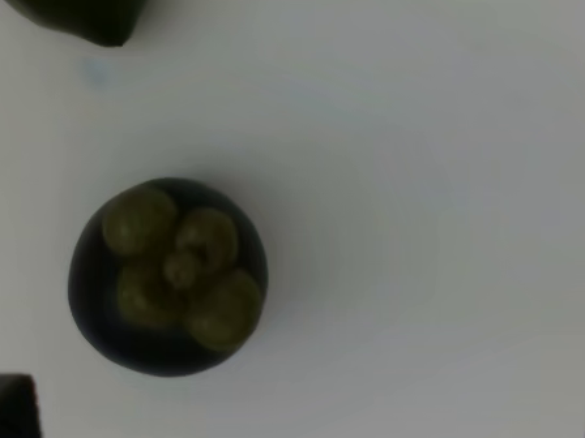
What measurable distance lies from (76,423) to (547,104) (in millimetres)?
219

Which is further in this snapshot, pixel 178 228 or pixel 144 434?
pixel 144 434

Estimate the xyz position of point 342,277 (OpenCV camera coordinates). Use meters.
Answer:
(0.019, 0.023, 0.308)

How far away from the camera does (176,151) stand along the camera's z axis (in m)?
0.302

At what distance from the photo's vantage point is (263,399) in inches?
11.98

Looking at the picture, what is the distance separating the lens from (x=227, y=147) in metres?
0.304

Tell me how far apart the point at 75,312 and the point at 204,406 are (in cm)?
7.2

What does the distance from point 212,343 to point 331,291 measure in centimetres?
7.7

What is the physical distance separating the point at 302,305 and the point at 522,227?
3.67 inches

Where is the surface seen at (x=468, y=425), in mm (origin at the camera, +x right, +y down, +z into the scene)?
(69, 81, 314)

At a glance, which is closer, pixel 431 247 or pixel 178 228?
pixel 178 228

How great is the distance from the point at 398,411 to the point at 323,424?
30 mm

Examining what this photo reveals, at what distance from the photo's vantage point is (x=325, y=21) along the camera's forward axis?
309mm

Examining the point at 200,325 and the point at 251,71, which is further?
the point at 251,71

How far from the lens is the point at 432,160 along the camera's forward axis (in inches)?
12.31

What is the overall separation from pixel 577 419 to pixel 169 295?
180 mm

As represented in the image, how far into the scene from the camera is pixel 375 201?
0.310 m

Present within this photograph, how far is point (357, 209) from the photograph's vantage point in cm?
30.9

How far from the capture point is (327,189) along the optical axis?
0.308 metres

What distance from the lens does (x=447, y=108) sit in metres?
0.314

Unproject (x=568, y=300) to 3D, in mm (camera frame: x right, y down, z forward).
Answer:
(110, 32, 318)
